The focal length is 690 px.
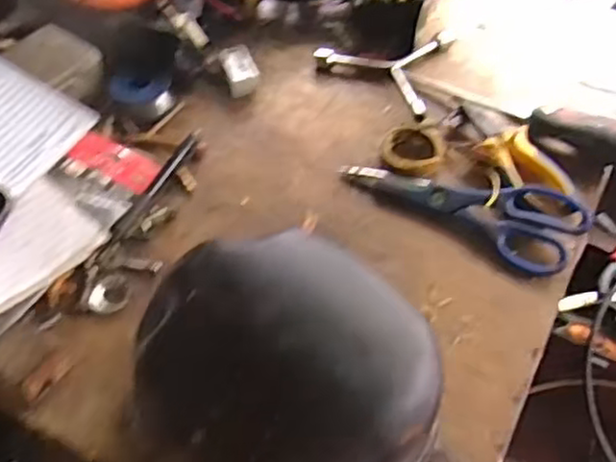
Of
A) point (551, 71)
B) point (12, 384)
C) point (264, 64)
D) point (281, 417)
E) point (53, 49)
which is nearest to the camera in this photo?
point (281, 417)

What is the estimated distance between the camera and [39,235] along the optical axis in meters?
0.532

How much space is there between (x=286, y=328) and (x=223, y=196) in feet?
0.952

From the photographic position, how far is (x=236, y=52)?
67.9 cm

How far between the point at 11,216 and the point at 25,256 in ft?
0.128

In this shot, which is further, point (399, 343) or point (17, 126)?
point (17, 126)

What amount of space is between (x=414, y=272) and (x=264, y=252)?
8.69 inches

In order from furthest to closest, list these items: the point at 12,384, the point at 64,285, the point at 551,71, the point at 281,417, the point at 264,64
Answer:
the point at 551,71 > the point at 264,64 > the point at 64,285 > the point at 12,384 > the point at 281,417

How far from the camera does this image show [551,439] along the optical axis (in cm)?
79.1

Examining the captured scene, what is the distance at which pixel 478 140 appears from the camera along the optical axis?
62.4cm

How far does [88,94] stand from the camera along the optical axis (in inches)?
25.29

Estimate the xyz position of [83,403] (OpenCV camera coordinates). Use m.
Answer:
(-0.157, 0.121, 0.501)

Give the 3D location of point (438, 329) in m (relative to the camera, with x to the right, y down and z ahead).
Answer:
(0.099, 0.074, 0.523)

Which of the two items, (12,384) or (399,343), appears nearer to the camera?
(399,343)

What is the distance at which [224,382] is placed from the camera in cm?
33.1

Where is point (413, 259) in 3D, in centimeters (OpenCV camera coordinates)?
(8.6, 2.3, 56.2)

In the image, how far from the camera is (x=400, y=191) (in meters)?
0.600

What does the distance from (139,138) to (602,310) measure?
0.507 meters

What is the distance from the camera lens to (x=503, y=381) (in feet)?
1.671

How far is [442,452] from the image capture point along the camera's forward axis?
0.467m

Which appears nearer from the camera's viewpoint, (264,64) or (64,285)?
(64,285)

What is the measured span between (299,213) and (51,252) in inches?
7.82

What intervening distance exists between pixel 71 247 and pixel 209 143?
166mm
